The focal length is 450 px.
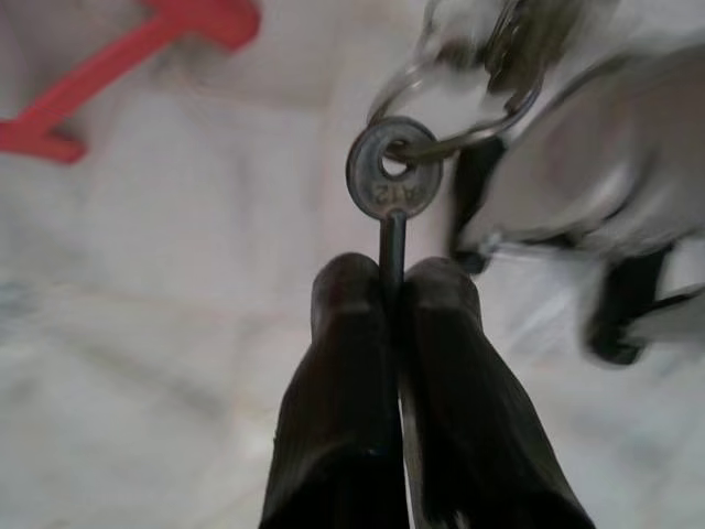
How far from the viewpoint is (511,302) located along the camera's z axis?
2.030ft

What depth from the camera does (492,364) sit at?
0.066 meters

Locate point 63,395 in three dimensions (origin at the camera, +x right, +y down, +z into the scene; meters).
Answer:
(-0.517, 0.229, 0.776)

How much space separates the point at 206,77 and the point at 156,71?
0.073 meters

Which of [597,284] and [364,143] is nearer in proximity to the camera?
[364,143]

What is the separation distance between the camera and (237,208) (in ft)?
2.046

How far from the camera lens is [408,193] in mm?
94

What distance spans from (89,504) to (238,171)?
27.20 inches

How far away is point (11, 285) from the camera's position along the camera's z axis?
2.426 ft

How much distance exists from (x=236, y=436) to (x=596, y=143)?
66.3 cm

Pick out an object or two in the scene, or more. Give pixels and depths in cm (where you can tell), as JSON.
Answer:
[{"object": "split ring", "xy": [442, 104]}, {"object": "key", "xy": [393, 194], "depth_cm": 9.3}, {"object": "red stool", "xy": [131, 61], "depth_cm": 47.7}]

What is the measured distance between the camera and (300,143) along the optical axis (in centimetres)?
59.5

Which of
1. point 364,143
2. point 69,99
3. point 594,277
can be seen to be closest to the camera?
point 364,143

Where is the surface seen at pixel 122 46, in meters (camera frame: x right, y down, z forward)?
(-0.236, -0.219, 0.443)

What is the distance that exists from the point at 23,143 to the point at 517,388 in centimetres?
62.2

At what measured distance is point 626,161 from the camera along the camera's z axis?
224mm

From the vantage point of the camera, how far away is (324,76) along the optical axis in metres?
0.574

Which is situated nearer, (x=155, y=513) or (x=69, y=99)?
(x=69, y=99)
